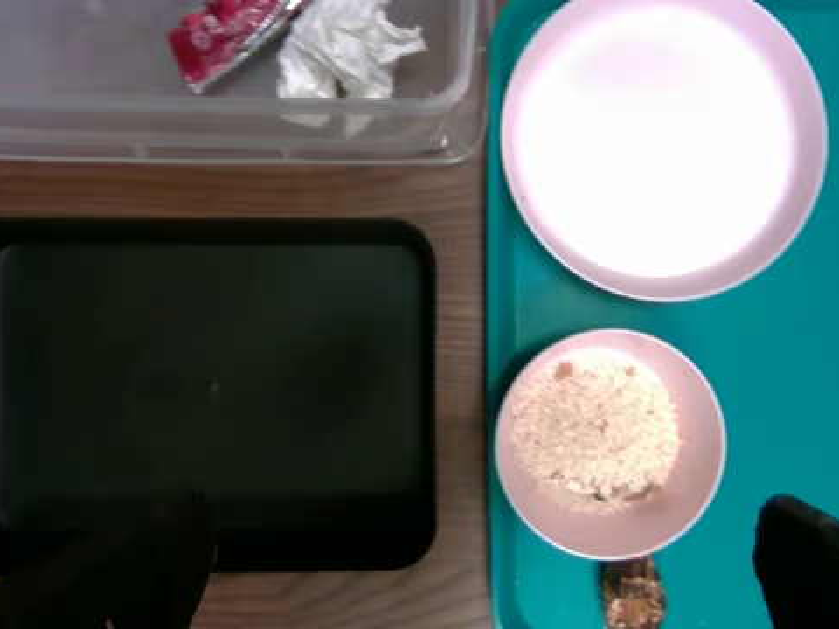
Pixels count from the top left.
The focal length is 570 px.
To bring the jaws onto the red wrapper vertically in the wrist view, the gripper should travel 3 inches up.
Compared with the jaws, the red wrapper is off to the left.
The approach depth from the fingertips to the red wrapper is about 10 inches.
